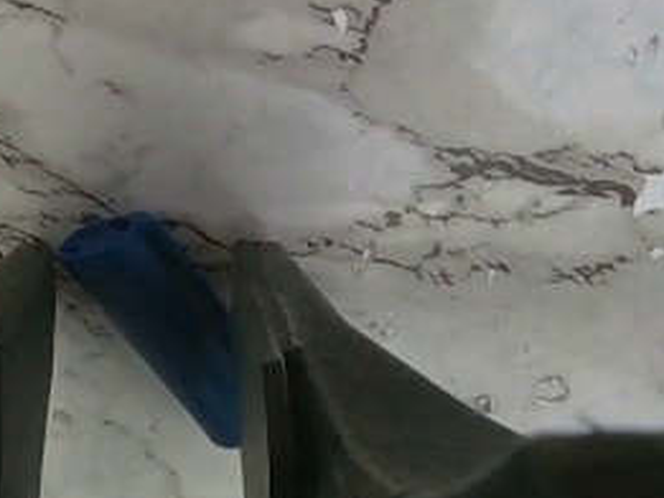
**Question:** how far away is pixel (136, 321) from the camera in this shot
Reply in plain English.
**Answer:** Pixel (136, 321) lies at roughly 5.7 inches from the camera.

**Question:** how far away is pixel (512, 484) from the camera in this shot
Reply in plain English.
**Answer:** Pixel (512, 484) lies at roughly 1.5 inches from the camera.

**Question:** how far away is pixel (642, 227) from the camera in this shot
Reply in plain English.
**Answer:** Pixel (642, 227) lies at roughly 6.2 inches from the camera.

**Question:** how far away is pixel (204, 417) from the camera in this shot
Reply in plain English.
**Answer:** Pixel (204, 417) lies at roughly 6.1 inches from the camera.

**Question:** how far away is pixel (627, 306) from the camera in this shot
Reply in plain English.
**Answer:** Pixel (627, 306) lies at roughly 6.5 inches from the camera.

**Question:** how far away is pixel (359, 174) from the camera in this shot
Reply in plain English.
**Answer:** Pixel (359, 174) lies at roughly 5.8 inches from the camera.

